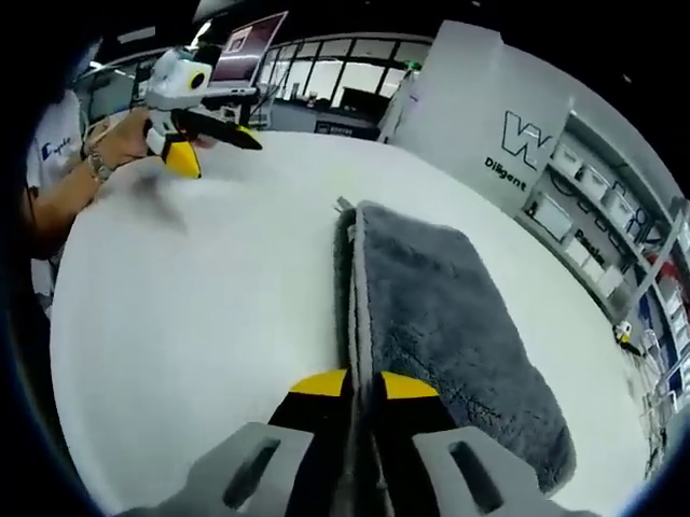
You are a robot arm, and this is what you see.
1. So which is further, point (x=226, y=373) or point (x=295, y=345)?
point (x=295, y=345)
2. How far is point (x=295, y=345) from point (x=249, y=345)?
3.1 cm
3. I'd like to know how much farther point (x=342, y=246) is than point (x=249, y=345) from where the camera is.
11.1 cm
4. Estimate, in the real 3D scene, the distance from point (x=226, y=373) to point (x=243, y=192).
23.5 cm
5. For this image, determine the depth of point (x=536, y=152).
163.0 cm
